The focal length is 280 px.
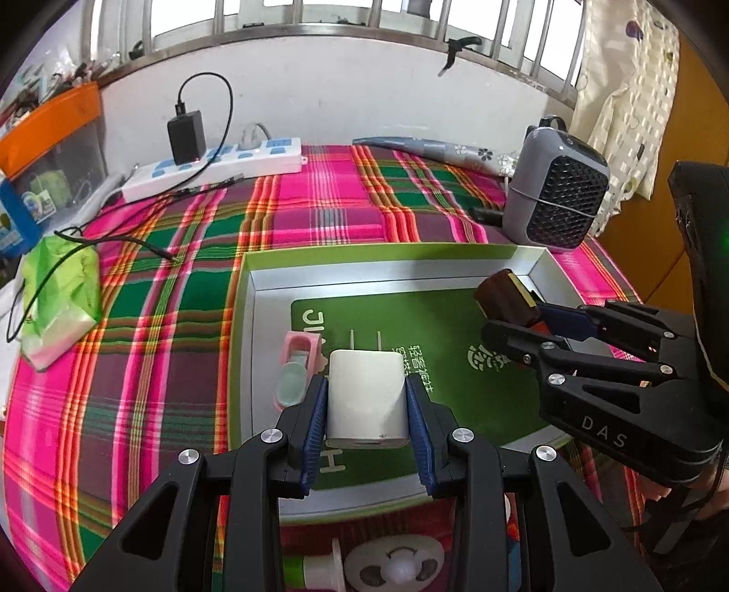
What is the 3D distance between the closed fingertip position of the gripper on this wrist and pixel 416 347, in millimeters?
51

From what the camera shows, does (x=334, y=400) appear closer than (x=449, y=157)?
Yes

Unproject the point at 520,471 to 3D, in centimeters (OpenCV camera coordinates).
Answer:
(4.5, 4.6, 6.2)

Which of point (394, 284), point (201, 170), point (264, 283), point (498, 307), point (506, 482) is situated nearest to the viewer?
point (506, 482)

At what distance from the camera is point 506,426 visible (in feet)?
0.461

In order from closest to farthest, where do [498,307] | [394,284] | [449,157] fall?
[498,307]
[394,284]
[449,157]

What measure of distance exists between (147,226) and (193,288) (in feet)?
0.451

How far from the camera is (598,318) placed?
0.124m

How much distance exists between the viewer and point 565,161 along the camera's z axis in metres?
0.175

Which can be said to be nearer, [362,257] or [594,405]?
[594,405]

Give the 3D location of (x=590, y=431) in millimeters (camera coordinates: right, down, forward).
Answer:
(76, 41, 65)

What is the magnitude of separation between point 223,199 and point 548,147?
0.322m

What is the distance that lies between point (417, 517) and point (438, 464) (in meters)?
0.071

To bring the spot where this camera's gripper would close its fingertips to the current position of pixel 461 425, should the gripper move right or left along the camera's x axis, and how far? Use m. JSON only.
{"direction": "right", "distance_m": 0.054}

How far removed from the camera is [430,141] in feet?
1.176

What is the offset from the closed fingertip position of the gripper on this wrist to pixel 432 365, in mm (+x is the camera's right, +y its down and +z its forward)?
(41, -1, 32)

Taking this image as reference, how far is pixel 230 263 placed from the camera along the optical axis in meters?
0.198

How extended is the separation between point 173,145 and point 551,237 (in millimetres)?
444

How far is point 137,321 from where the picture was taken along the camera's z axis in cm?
15.7

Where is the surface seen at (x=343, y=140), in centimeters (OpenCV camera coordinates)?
(-3.9, -33.1, 47.8)

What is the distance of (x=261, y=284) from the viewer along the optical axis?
7.00 inches

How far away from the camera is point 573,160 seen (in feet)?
0.562

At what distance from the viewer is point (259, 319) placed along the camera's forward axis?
0.169 m

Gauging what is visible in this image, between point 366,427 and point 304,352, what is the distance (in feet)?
0.176

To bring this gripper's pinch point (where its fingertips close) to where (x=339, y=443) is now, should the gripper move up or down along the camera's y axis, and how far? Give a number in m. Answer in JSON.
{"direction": "down", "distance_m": 0.019}

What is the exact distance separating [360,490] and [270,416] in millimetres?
59

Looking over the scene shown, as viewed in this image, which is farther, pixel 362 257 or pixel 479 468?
pixel 362 257
